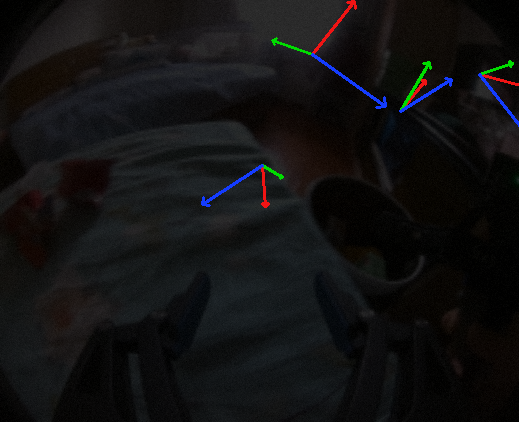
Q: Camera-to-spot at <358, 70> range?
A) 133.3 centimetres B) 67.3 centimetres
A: A
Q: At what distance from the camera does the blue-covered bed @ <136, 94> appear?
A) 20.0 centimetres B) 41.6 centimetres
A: B
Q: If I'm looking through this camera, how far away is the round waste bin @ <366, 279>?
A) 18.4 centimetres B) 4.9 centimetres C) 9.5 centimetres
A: A
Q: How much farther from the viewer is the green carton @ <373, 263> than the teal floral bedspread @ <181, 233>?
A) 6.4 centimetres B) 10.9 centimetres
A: A
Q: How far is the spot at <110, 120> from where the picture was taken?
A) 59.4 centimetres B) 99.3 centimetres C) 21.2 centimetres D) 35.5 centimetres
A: D
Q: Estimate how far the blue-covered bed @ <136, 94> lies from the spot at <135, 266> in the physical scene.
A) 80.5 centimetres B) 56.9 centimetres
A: B
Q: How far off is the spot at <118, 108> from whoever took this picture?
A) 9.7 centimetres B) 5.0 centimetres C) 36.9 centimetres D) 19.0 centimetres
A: C
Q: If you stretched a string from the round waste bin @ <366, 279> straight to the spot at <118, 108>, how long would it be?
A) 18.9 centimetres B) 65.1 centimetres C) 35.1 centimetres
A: B
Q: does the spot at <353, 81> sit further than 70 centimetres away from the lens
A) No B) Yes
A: B
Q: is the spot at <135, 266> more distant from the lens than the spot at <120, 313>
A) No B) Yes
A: B
